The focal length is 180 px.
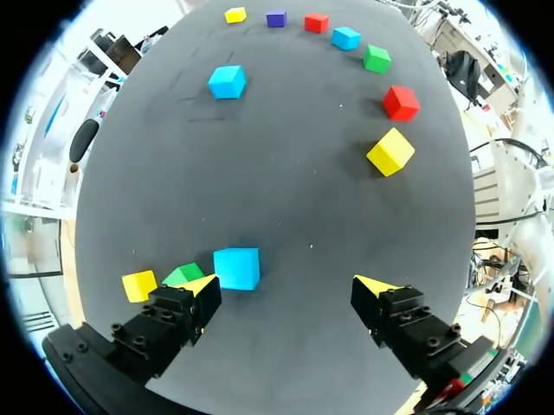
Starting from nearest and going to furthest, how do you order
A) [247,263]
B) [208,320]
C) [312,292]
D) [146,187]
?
[208,320], [247,263], [312,292], [146,187]

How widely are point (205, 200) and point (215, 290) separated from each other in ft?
0.31

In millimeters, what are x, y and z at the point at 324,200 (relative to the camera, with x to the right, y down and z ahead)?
(34, -10, 158)

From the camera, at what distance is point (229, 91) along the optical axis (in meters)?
0.16

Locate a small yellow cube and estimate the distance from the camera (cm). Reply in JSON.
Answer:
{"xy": [139, 286], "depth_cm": 13.1}

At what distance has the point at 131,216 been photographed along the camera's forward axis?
0.547 ft

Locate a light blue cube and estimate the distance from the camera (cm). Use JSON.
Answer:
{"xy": [238, 267], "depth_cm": 12.7}

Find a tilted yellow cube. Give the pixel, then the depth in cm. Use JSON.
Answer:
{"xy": [389, 151], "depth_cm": 13.1}

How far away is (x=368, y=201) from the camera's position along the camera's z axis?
0.512 ft

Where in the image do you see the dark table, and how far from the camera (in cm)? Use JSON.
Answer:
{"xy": [286, 191], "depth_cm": 16.1}

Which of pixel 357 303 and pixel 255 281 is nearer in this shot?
pixel 357 303

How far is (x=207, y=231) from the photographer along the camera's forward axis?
16.0 centimetres

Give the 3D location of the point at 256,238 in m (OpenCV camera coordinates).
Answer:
(-0.025, 0.023, 0.157)

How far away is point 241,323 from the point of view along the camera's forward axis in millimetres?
148

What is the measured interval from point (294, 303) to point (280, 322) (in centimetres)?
2.5

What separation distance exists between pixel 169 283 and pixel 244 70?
0.26m

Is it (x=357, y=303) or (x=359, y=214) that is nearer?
(x=357, y=303)

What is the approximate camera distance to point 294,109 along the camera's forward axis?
17.0 centimetres

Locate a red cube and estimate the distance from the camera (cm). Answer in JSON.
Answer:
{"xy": [400, 103], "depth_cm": 13.6}

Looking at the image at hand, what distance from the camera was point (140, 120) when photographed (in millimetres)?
183

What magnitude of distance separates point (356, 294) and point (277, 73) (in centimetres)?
24.0

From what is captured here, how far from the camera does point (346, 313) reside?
144 millimetres

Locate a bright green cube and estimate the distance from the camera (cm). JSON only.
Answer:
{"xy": [183, 275], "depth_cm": 13.0}
